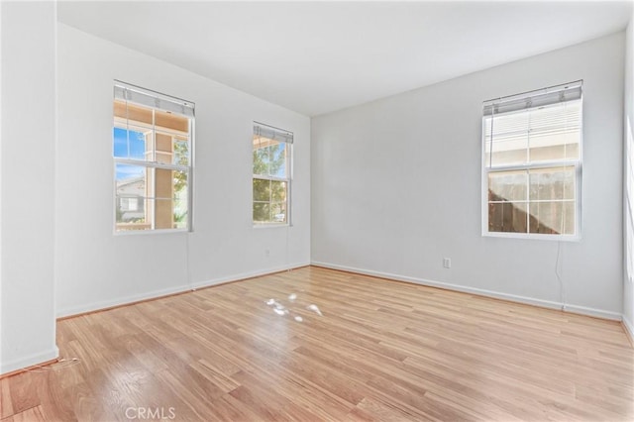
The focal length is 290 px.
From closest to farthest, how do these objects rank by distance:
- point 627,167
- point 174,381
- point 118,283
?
1. point 174,381
2. point 627,167
3. point 118,283

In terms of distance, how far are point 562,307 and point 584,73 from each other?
238 centimetres

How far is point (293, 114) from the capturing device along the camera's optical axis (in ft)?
16.9

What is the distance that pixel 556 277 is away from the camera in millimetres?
3078

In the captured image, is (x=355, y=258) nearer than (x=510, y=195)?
No

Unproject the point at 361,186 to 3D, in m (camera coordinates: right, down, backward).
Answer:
(0.72, -0.40, -4.77)

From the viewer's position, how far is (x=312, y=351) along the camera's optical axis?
6.91 feet

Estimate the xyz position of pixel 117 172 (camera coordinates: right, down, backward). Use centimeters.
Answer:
(-213, -41, -313)

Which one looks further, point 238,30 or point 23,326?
point 238,30

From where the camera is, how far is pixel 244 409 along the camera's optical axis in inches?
58.7

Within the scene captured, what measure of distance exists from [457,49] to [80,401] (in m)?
4.13

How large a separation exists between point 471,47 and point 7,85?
12.6 ft

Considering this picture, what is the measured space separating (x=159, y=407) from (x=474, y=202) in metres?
3.66

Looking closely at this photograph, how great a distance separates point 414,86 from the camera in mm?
4043

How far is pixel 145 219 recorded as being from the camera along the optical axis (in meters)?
3.37

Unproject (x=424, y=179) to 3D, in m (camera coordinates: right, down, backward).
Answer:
(1.49, -0.43, -4.06)

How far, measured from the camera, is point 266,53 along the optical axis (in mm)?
3223

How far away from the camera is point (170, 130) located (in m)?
3.59

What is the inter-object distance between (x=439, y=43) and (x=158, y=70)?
311 centimetres

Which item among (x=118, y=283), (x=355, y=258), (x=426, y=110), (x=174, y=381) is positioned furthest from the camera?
(x=355, y=258)

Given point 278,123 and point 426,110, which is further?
point 278,123

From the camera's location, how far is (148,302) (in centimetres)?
321

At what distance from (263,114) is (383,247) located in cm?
280
